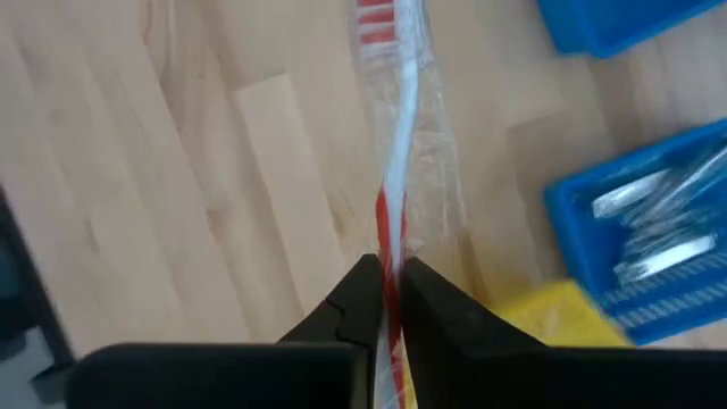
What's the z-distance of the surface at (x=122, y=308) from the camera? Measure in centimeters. Looks like 29.2 centimeters.
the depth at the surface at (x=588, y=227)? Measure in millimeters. Looks like 266 millimeters.
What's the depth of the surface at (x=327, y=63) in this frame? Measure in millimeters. That's 262 millimeters.
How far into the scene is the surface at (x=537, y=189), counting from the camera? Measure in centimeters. Around 26.8 centimeters.
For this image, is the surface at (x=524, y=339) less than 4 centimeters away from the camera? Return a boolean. false
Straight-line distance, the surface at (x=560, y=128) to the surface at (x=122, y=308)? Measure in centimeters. Around 36.2 centimeters, point to point.
